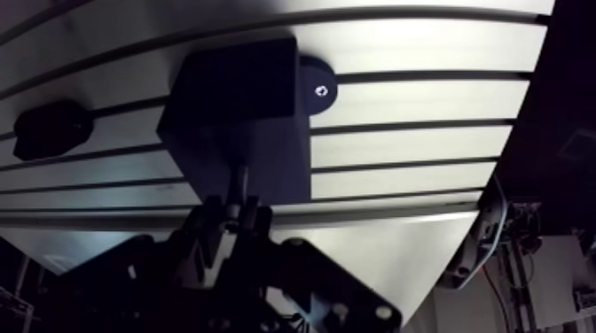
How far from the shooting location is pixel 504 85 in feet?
0.710

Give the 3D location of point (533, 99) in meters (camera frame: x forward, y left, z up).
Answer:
(1.353, -1.188, 0.379)

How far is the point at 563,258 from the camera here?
223.3 centimetres

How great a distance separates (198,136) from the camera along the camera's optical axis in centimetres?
16.9

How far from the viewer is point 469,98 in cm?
23.0

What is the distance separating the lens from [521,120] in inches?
57.69

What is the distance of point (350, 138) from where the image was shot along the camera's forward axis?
272 millimetres

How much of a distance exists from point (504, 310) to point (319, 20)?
234.6 centimetres

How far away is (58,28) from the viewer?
0.182 m

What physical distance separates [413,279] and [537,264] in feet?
8.170

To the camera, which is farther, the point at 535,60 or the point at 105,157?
the point at 105,157

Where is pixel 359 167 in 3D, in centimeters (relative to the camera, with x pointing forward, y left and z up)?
(30.7, -5.9, 0.7)

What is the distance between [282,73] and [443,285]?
1.666 feet

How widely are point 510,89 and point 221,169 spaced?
8.65 inches

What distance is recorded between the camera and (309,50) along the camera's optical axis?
0.208 metres

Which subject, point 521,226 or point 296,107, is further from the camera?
point 521,226

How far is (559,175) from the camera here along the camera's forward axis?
71.55 inches

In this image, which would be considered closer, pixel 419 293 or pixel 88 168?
pixel 88 168

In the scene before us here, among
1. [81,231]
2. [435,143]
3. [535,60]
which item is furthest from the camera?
[81,231]

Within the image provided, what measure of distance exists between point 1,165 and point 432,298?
276.4 centimetres

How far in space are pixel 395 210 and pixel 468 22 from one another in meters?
0.222

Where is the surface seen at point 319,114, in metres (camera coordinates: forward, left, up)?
(0.253, -0.019, 0.046)

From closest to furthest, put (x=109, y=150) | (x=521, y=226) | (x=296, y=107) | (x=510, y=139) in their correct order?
(x=296, y=107)
(x=109, y=150)
(x=510, y=139)
(x=521, y=226)
